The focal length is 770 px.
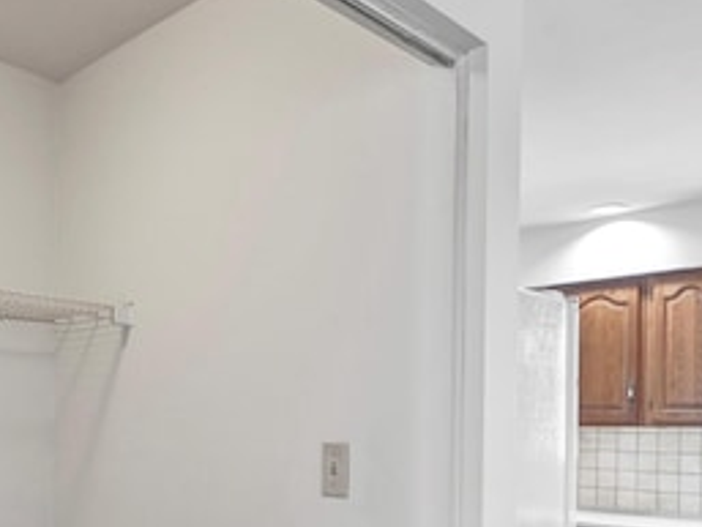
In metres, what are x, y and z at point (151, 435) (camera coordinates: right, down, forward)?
(-0.52, 0.45, 1.92)

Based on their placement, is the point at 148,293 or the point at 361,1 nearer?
the point at 361,1

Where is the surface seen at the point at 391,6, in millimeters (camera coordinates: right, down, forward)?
(50, -386, 1338)

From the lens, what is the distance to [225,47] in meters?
1.98

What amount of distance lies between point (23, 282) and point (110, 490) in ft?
2.29

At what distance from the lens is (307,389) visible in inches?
64.1

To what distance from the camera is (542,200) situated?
411 cm

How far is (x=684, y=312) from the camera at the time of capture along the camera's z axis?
4.02 meters

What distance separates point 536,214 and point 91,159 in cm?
269

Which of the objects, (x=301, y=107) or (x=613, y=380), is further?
(x=613, y=380)

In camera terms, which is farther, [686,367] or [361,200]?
[686,367]

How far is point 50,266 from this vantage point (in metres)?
2.32

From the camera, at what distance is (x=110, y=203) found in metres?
2.19

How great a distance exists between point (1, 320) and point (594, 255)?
3191mm

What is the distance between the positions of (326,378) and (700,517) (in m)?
3.25

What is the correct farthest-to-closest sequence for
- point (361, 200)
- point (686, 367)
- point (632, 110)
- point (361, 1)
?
point (686, 367), point (632, 110), point (361, 200), point (361, 1)

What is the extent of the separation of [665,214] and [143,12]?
2952mm

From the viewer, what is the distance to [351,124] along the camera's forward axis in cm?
166

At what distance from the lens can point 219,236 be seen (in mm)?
1879

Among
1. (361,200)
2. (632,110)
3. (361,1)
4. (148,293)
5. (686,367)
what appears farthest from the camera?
(686,367)

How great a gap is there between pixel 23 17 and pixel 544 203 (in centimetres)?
276

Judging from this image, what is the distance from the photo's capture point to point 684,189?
12.9 ft

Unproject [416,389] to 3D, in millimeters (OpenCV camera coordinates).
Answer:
(116, 241, 1460)
